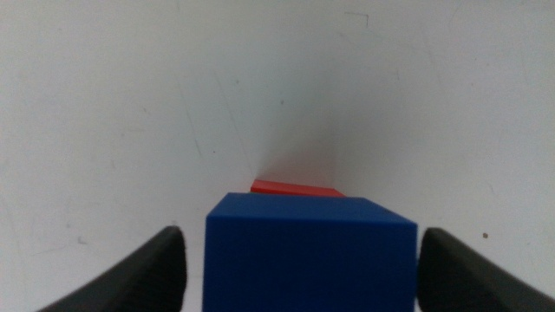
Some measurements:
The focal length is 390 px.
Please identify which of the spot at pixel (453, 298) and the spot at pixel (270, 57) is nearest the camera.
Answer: the spot at pixel (453, 298)
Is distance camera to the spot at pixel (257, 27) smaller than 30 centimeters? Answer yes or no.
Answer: yes
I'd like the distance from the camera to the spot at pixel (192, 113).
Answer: 23.2 centimeters
